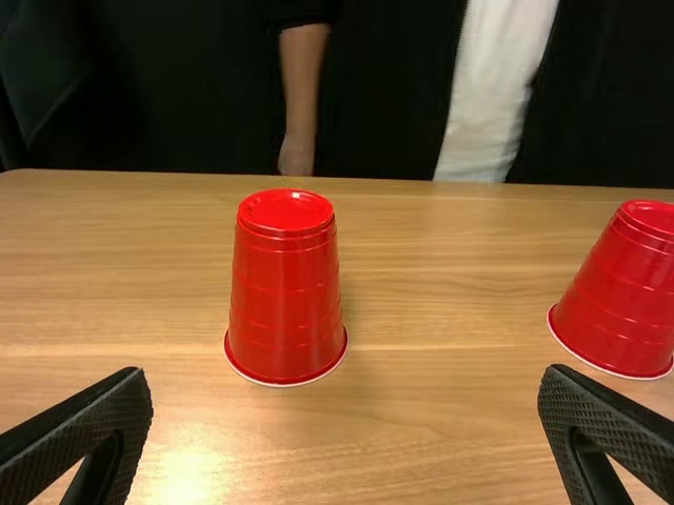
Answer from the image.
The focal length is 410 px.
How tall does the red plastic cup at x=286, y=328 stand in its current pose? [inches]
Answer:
Approx. 4.4 in
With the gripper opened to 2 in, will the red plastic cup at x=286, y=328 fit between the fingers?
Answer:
No
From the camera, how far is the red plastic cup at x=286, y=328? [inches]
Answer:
Approx. 10.5 in
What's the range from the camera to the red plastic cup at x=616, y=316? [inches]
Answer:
Approx. 11.9 in
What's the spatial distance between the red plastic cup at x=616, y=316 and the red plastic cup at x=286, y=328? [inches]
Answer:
Approx. 9.5 in
